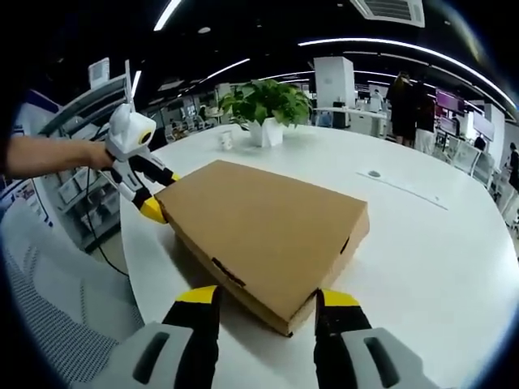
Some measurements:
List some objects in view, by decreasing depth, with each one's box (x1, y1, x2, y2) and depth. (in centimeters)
white paper cup: [219, 130, 233, 151]; 71.6 cm
green potted plant: [219, 79, 311, 147]; 56.1 cm

